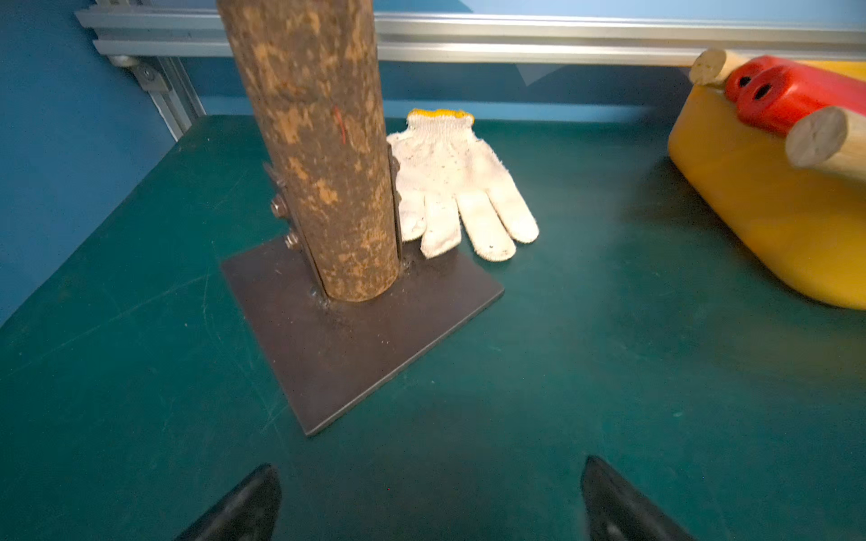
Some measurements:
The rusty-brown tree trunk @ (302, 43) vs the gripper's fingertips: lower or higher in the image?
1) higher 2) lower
1
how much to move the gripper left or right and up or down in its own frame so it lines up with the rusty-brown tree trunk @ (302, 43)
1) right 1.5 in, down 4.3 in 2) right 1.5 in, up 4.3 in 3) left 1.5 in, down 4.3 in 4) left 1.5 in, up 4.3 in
4
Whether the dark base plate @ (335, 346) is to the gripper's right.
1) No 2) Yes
1
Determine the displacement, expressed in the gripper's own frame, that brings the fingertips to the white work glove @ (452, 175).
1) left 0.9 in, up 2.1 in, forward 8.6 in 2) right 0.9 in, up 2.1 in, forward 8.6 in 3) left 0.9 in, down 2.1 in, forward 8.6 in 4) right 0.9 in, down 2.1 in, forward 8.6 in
2
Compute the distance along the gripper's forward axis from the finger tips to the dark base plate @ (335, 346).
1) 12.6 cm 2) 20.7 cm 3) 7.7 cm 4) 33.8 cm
3
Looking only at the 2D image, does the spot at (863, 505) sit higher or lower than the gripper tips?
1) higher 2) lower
2
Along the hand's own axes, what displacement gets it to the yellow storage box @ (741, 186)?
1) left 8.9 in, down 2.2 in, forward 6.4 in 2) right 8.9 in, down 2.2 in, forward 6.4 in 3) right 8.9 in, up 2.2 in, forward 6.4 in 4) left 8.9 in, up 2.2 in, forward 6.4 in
3
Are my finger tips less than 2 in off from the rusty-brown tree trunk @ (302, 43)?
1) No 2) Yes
1
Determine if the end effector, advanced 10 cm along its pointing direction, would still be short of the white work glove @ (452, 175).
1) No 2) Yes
2
